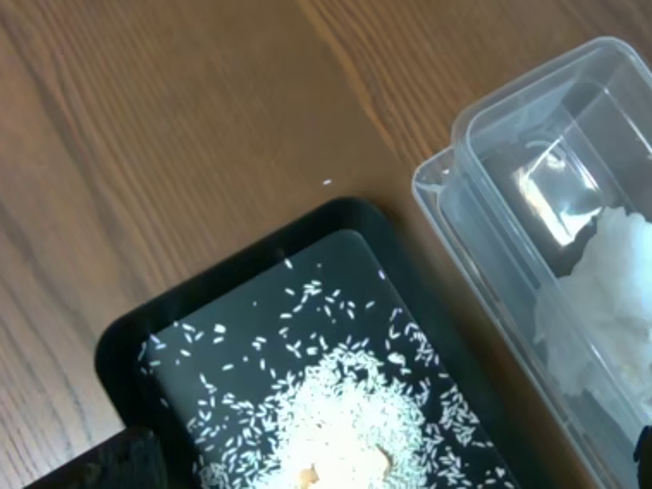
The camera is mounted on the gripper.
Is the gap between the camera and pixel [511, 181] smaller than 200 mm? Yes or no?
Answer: No.
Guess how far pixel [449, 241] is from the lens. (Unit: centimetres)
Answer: Approximately 38.7 cm.
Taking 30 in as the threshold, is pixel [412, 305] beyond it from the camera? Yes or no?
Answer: No.
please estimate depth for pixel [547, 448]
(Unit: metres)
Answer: Approximately 0.354 m.
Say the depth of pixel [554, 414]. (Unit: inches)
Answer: Approximately 14.1 in.
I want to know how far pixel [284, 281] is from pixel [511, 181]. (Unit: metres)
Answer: Approximately 0.178 m.
